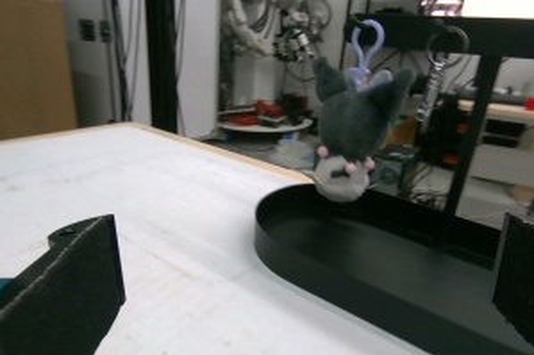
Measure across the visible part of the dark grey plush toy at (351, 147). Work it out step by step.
Real span: about 9.8 cm
Edges: (344, 200), (360, 90)
Span in pixels = sqrt((360 - 344)^2 + (200 - 90)^2) = 111 px
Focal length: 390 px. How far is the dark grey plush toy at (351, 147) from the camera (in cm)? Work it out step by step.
Depth = focal length * real span / span in pixels = 390 * 9.8 / 111 = 34.4 cm
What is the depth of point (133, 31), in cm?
152.6
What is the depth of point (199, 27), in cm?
244.5
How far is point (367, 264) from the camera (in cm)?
32.8
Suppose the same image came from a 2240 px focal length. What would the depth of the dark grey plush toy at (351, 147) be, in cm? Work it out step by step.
Depth = focal length * real span / span in pixels = 2240 * 9.8 / 111 = 197.8 cm
